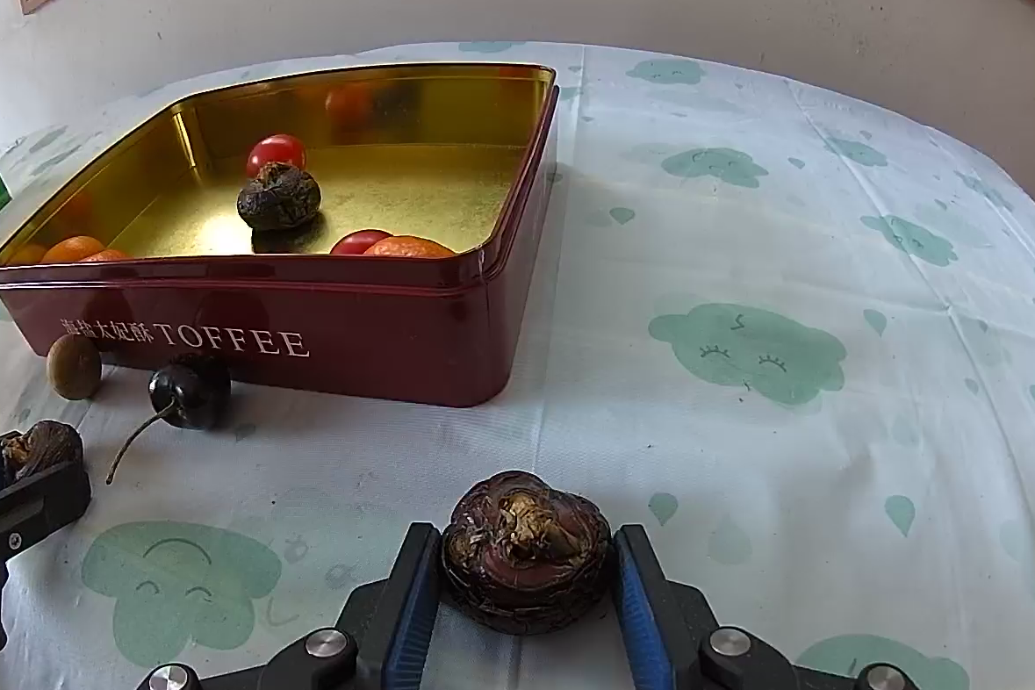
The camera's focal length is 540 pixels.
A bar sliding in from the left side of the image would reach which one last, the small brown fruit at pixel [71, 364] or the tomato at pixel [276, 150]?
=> the tomato
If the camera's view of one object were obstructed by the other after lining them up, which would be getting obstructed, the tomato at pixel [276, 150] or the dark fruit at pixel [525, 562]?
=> the tomato
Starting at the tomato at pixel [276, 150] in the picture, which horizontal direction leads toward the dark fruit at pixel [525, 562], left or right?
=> right
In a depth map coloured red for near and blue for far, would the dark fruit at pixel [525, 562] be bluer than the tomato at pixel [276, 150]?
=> no
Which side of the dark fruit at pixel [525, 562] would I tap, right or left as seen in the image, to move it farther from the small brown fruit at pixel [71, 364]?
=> left
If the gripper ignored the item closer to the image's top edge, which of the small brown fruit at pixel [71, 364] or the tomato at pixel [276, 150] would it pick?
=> the small brown fruit
